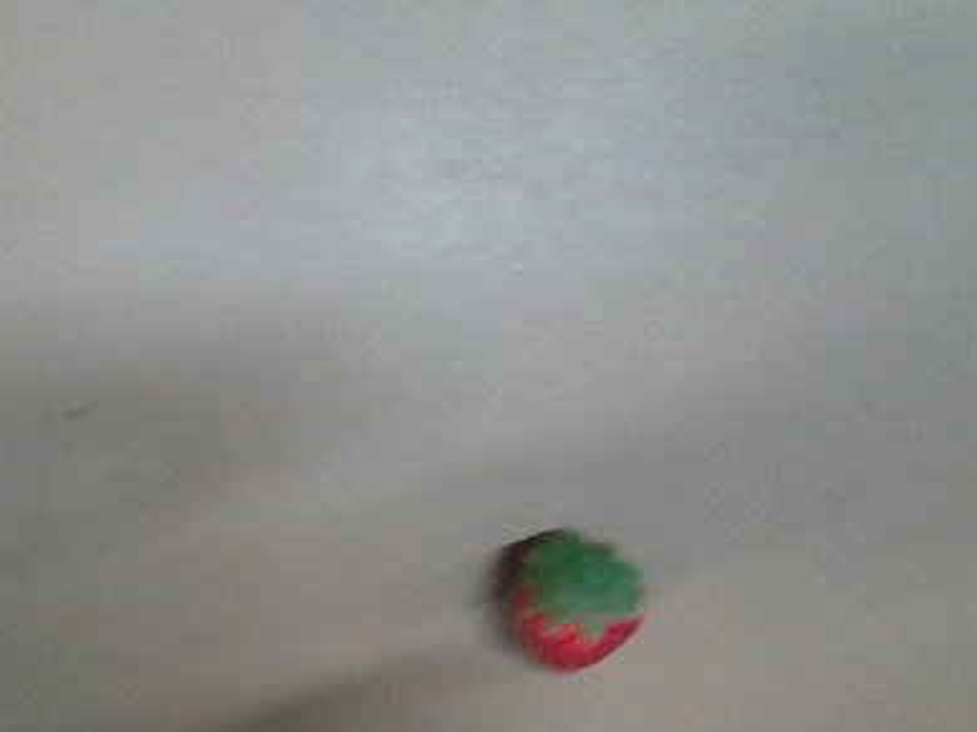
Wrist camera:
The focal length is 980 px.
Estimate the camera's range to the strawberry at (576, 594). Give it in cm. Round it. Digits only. 23
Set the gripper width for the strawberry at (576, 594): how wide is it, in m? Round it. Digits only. 0.03
